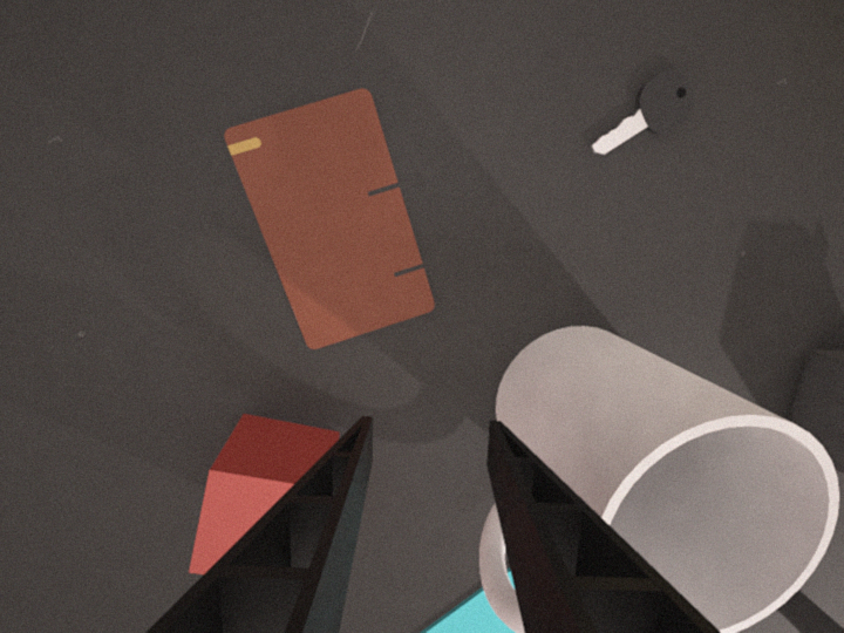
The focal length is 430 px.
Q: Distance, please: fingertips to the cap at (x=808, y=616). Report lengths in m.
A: 0.265 m.
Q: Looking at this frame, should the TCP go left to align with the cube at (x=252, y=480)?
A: Yes.
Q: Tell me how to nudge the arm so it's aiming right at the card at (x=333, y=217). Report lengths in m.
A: Left 0.036 m, then up 0.059 m.
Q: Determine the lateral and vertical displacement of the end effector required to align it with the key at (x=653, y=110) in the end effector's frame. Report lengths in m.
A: Right 0.087 m, then up 0.100 m.
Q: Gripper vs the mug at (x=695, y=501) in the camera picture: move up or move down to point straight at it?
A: Down.
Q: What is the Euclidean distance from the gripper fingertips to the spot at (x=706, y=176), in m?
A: 0.160 m.
